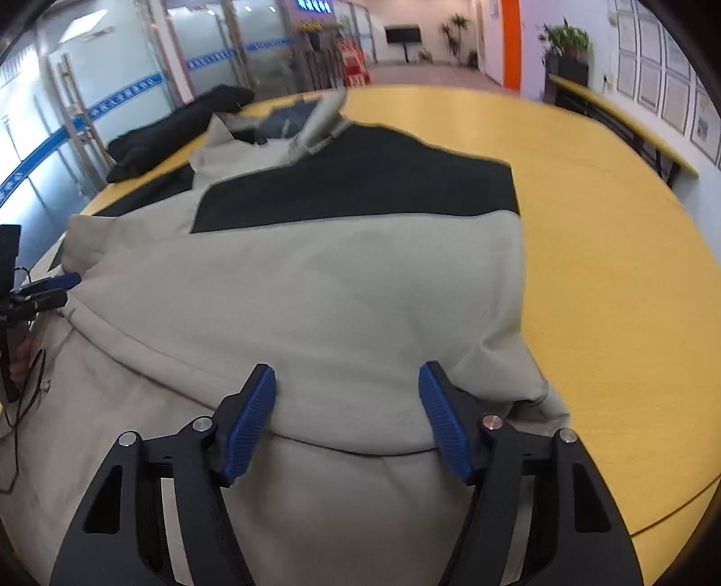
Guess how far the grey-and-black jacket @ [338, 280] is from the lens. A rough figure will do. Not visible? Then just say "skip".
About 5 inches.
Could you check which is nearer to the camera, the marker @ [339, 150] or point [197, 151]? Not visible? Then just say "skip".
skip
